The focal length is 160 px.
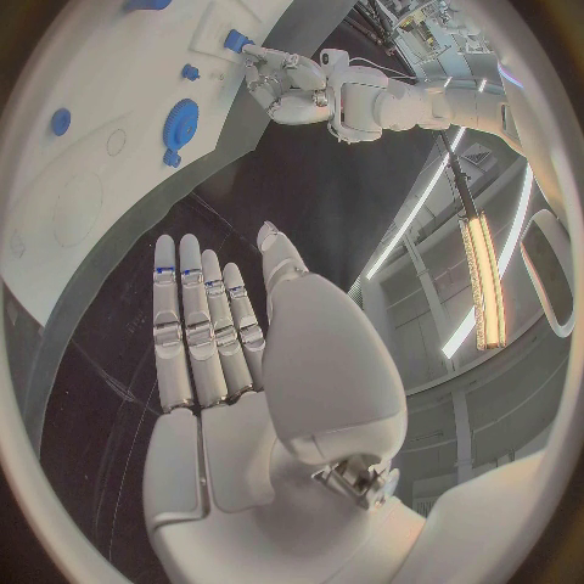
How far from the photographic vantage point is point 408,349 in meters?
2.054

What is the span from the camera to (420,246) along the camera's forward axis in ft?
7.517

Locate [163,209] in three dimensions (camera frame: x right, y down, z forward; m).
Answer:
(-0.249, -0.133, 0.261)

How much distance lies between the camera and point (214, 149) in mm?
312

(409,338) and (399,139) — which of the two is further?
(409,338)

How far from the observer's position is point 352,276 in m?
1.385

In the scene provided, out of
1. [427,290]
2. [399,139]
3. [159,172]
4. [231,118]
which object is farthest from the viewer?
[427,290]

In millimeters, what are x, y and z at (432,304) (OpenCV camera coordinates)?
(1941, 139, 1667)

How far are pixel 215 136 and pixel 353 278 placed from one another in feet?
4.458

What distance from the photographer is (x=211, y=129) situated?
0.241 meters

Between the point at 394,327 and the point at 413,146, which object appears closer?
the point at 413,146

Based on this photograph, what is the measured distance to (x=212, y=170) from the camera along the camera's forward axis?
0.382 m

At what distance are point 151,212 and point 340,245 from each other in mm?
1202

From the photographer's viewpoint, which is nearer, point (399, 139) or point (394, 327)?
point (399, 139)

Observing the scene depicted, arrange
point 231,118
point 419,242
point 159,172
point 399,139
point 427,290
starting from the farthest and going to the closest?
point 419,242, point 427,290, point 399,139, point 231,118, point 159,172

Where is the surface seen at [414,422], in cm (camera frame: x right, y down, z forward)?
(145.5, 119.7, 129.9)

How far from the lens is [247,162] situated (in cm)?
80.9

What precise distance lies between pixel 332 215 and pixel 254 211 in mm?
541

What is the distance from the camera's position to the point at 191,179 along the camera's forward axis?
0.305m

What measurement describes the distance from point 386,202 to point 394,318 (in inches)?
73.73

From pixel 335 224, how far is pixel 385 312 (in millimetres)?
1885

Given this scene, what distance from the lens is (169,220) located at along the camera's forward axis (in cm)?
64.8

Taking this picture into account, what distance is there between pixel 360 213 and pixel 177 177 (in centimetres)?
120.3
